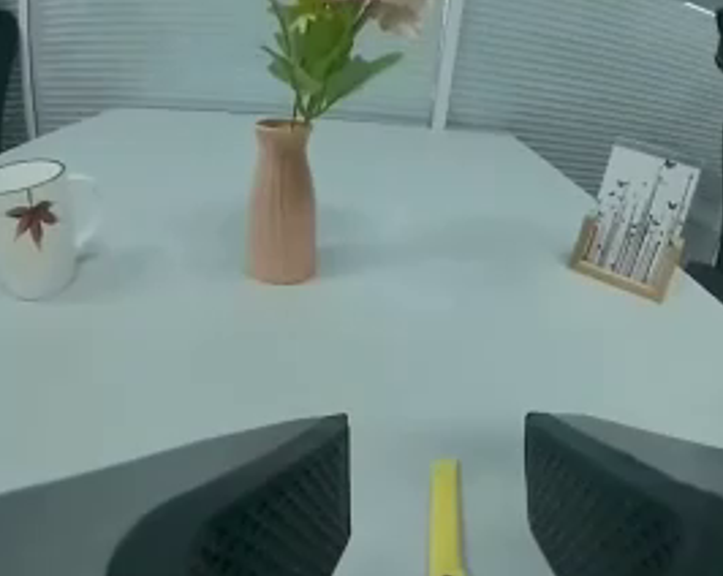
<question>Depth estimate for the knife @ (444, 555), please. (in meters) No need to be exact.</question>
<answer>0.17 meters</answer>
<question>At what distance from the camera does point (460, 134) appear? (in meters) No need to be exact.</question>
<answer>0.90 meters</answer>
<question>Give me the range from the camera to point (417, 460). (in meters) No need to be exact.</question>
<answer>0.22 meters</answer>
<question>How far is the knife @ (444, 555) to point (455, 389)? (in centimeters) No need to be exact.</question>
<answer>11 centimeters</answer>
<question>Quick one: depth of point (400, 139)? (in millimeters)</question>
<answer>810 millimeters</answer>
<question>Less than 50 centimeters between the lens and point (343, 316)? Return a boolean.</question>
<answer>True</answer>
